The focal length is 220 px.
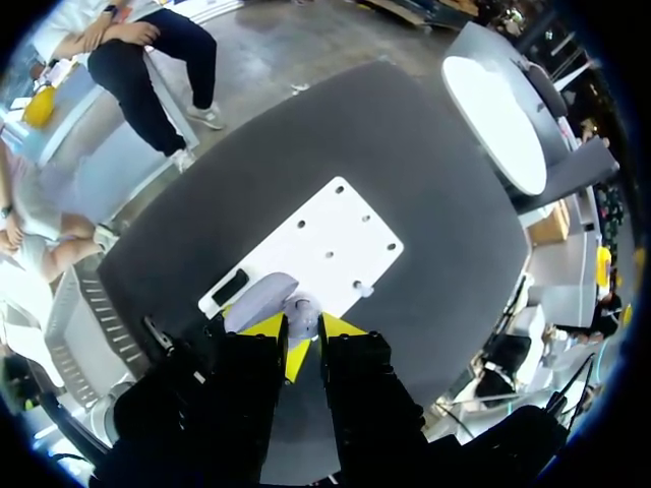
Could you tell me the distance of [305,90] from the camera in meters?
0.352

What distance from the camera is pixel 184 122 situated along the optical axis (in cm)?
80.9

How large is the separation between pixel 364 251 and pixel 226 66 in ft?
5.537

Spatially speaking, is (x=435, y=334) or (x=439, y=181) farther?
(x=439, y=181)

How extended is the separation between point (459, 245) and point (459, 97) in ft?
1.692

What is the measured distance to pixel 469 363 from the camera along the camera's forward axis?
0.307 metres

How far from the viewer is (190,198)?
303 mm

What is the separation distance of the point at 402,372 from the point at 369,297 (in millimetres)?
160

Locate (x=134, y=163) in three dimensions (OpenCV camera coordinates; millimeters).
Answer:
(-1087, -456, 922)

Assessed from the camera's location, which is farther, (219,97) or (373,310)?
(219,97)

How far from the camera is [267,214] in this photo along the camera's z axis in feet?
1.021

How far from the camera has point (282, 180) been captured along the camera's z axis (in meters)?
0.321

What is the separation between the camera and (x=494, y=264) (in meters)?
0.341

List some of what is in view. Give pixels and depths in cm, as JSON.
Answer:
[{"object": "open case lid", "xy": [259, 297], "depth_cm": 10.3}, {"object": "small white earbud", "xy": [302, 308], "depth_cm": 11.1}]

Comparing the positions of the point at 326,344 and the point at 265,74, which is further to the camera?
the point at 265,74

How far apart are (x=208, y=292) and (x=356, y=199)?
0.866ft

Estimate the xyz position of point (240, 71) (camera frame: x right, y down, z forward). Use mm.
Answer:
(-508, -1174, 1122)

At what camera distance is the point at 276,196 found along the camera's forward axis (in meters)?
0.316
